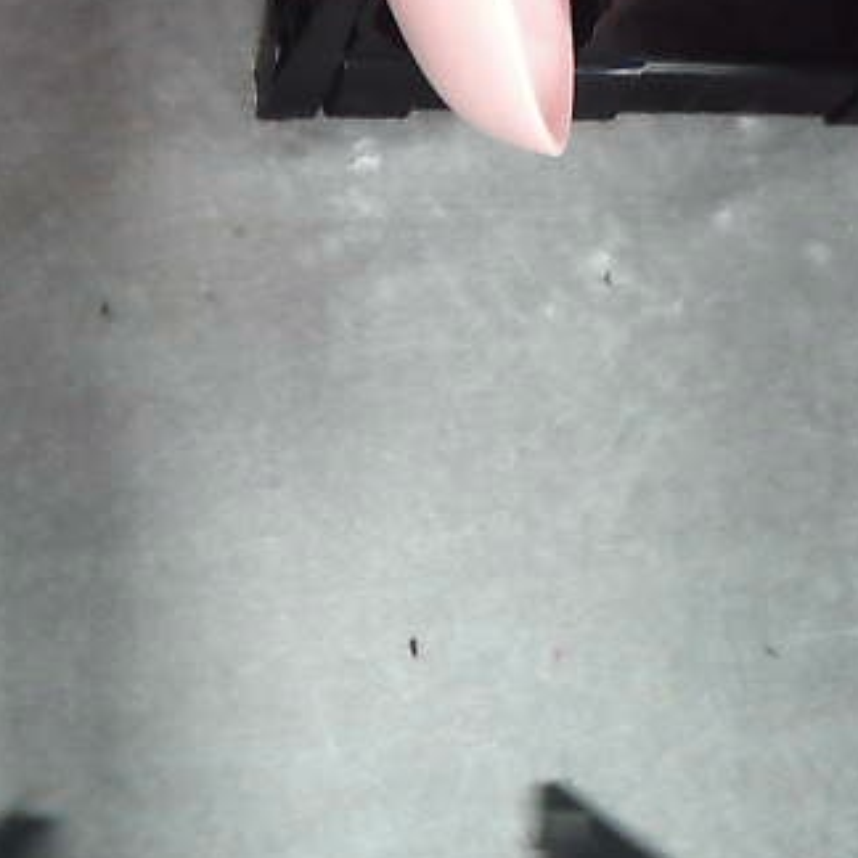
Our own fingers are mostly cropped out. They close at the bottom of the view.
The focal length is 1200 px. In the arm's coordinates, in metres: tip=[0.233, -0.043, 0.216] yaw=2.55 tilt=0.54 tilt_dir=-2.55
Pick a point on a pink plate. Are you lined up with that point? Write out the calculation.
Pink plate: pixel (470, 3)
Where the gripper would land: (141, 751)
Gap right in the picture: about 0.045 m
Gap up in the picture: about 0.134 m
Picture right, in the arm's axes = (cos(yaw), sin(yaw)) = (cos(2.55), sin(2.55)) = (-0.830, 0.558)
Picture up, in the arm's axes = (-sin(yaw), cos(yaw)) = (-0.558, -0.830)
Move = gap right * picture right + gap up * picture up = 0.045 * (-0.830, 0.558) + 0.134 * (-0.558, -0.830) = (-0.112, -0.086) m
New position = tip + move = (0.233, -0.043) + (-0.112, -0.086) = (0.121, -0.129) m
Length of the move = sqrt((-0.112)^2 + (-0.086)^2) = 0.141 m
Lined up (within 0.02 m)? 0.141 >= 0.02, so no
